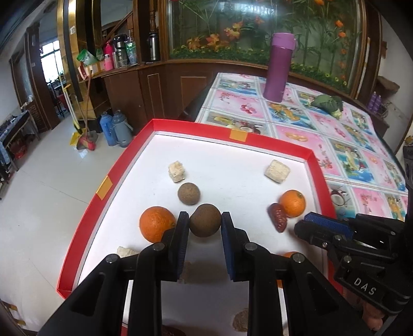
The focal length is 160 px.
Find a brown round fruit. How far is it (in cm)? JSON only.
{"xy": [205, 223], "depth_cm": 11.2}
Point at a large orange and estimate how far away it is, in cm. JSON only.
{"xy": [157, 223], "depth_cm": 11.7}
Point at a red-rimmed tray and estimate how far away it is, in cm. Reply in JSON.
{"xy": [273, 143], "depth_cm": 22.3}
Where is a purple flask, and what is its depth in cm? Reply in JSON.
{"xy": [280, 66], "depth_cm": 33.0}
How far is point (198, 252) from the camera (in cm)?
13.5
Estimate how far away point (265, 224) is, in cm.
15.7
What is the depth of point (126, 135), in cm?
139.8
